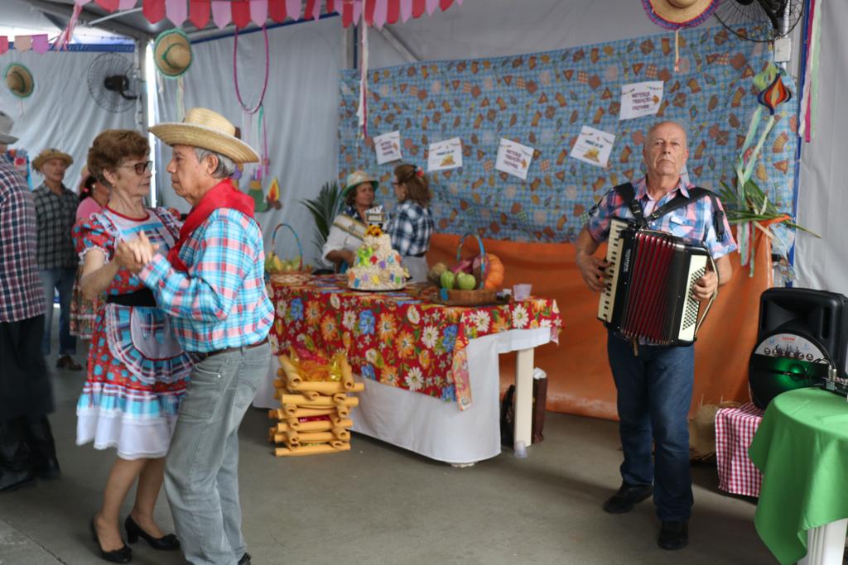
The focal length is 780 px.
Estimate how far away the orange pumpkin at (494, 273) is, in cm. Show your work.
Edge pixels: (495, 254), (491, 289)
Actual span ≈ 19.0 cm
Apparent span = √((495 − 491)² + (289 − 254)²) = 35 px
Distance = focal length × actual span ÷ apparent span = 780 × 19.0 ÷ 35 = 423.4 cm
